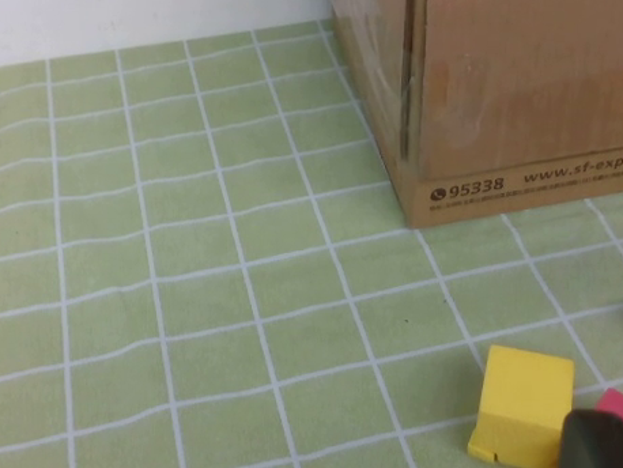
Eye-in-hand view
nearer the camera, the spot at x=584, y=241 or the spot at x=612, y=33: The spot at x=612, y=33.
d_depth(the spot at x=41, y=187, the spot at x=128, y=408): 12.1 centimetres.
the spot at x=289, y=94 vs the spot at x=355, y=449 closest: The spot at x=355, y=449.
the spot at x=131, y=154 camera distance: 54.0 centimetres.
